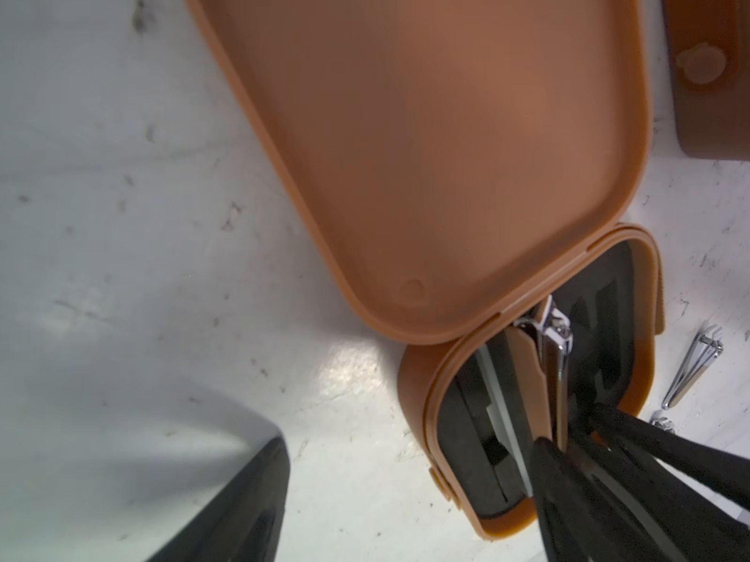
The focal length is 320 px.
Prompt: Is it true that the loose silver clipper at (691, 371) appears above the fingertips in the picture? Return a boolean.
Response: True.

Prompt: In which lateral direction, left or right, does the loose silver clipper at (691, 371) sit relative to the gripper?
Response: Right.

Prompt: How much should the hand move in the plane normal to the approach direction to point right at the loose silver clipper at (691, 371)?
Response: Right by 184 mm; down by 58 mm.

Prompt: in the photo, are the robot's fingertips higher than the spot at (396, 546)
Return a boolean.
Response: True.

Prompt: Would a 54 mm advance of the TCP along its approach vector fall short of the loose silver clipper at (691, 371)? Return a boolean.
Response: True

